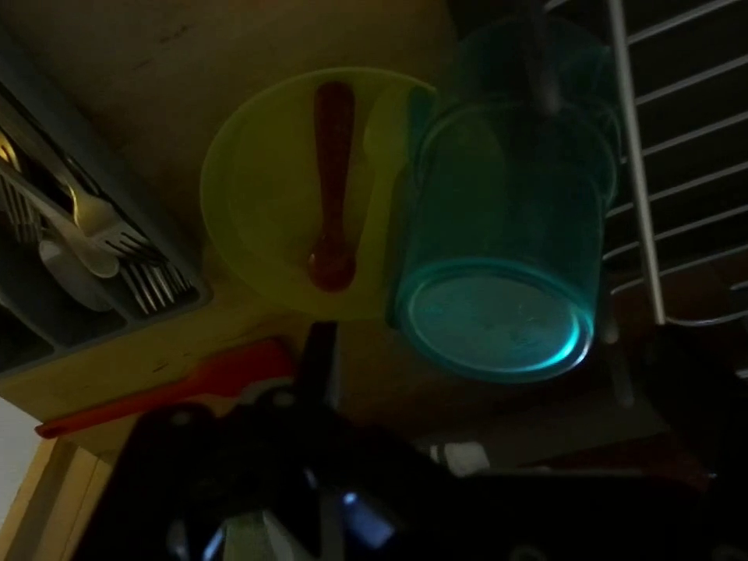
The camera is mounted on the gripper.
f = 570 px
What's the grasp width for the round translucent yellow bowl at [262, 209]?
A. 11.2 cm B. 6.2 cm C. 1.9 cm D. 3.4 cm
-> A
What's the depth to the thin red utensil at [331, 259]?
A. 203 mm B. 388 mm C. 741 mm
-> B
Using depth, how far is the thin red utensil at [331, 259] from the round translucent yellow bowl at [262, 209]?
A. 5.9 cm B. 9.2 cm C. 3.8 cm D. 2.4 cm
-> A
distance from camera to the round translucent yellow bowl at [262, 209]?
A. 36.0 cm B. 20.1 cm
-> A
